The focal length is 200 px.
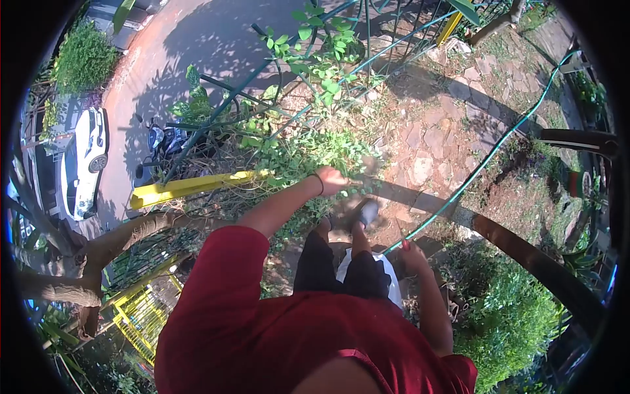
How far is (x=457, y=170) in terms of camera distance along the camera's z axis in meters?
1.12

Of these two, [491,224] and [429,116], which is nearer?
[491,224]

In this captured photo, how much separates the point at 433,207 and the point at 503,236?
1.903ft

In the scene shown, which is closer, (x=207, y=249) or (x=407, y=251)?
(x=207, y=249)

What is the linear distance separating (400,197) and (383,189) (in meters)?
0.13

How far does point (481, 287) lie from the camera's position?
1.15 meters

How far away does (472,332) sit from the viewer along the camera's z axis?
1136mm

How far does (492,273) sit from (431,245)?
2.309 ft

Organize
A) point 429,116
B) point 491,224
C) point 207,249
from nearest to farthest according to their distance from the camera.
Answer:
point 207,249
point 491,224
point 429,116

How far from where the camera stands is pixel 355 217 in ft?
4.42

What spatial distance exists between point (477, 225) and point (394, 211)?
599mm

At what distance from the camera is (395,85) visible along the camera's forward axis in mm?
1076

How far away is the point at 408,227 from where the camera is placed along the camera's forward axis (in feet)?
4.26

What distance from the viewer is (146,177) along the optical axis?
170.3 cm

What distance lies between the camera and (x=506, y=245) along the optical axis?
639mm

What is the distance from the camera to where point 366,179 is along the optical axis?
1.27m

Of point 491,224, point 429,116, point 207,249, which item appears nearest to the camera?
point 207,249

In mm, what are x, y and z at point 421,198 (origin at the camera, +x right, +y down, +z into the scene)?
(694, -25, 1235)

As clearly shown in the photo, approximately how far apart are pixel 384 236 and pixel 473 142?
95.0 cm

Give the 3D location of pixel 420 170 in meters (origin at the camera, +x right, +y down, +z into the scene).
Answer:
(0.679, -0.212, 1.210)

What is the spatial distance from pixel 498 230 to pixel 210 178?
57.98 inches

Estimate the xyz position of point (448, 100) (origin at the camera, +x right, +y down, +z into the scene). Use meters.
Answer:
(0.896, -0.704, 1.037)
